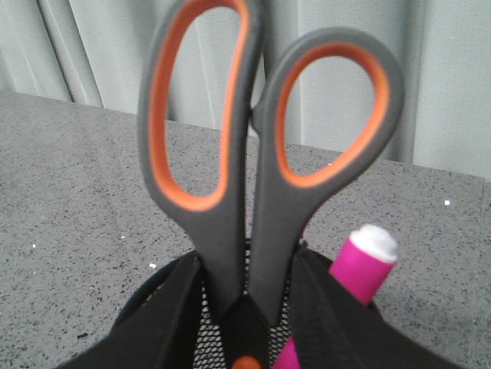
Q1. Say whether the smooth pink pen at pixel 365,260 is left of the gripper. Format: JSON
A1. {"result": false}

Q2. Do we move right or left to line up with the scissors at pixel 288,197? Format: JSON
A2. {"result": "right"}

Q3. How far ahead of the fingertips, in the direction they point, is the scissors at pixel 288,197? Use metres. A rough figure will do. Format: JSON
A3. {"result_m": 0.01}

